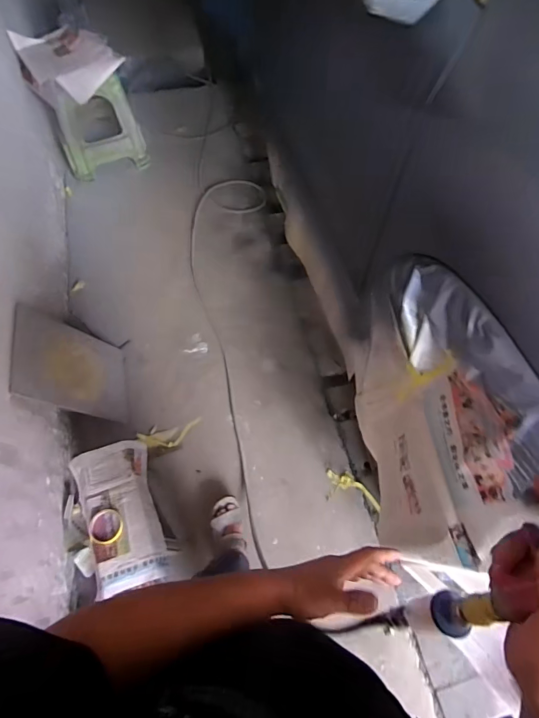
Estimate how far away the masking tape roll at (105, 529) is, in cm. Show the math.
Opposite edges: (105, 508), (105, 545)
Real span ≈ 10.1 cm
Span in pixels = 545 - 508 = 37 px
Focal length ≈ 400 px
Distance = focal length · real span / span in pixels = 400 · 10.1 / 37 = 109.2 cm
